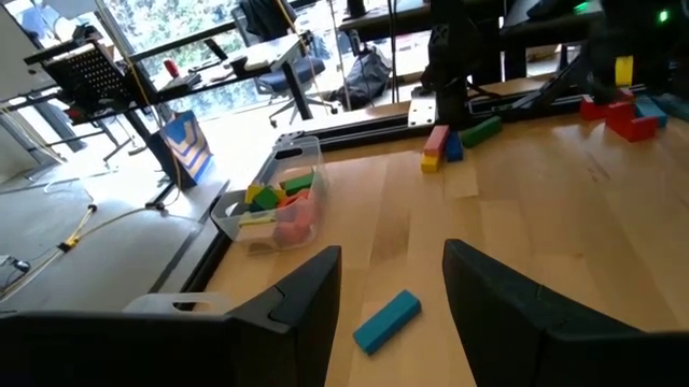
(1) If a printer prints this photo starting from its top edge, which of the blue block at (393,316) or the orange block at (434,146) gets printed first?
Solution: the orange block
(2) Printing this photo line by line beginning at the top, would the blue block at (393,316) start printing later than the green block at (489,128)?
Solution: yes
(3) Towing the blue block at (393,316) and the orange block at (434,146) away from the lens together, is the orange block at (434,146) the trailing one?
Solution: no
